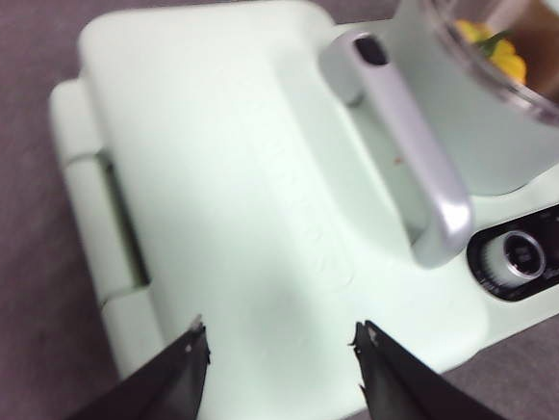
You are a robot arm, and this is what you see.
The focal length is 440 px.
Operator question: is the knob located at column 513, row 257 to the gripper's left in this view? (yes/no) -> No.
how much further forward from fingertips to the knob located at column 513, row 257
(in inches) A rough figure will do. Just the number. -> 5
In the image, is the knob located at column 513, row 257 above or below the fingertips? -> Above.
